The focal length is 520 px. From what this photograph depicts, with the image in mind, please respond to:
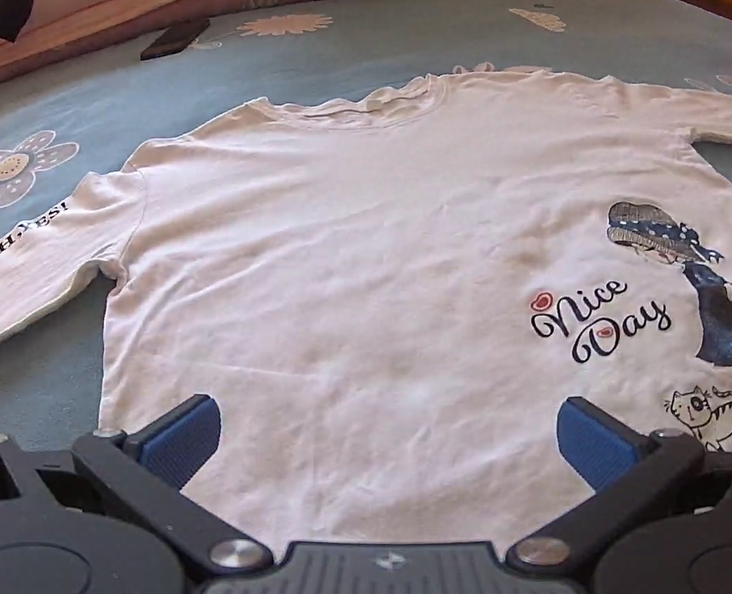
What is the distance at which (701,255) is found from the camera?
291 millimetres

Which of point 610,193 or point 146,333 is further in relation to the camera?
point 610,193

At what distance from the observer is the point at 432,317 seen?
27.2cm

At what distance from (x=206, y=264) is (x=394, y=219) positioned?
124mm

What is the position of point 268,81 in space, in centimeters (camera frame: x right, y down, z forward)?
(-11.1, -24.0, 54.0)

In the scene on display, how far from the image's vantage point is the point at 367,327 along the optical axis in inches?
10.57

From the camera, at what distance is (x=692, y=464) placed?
0.076m

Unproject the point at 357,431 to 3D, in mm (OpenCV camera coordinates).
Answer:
(-4, 59, 225)

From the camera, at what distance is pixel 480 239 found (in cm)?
31.5

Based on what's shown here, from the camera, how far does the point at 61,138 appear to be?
49.8cm

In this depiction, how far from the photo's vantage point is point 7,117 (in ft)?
1.909

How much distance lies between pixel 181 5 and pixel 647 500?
39.92 inches

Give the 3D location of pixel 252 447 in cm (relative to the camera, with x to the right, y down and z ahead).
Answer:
(-5.0, 6.6, 22.0)

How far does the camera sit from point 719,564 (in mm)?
51

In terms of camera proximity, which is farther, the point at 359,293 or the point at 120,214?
the point at 120,214

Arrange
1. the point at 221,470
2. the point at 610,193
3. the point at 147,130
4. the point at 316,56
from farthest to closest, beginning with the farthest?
1. the point at 316,56
2. the point at 147,130
3. the point at 610,193
4. the point at 221,470

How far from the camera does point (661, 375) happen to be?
0.746 feet

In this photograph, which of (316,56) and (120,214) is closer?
(120,214)

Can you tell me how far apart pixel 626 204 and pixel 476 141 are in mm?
138

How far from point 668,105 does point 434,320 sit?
0.394m

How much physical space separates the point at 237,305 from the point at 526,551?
0.798 ft

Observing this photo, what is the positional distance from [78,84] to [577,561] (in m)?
0.817

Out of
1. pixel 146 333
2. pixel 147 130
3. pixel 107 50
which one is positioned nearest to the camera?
pixel 146 333
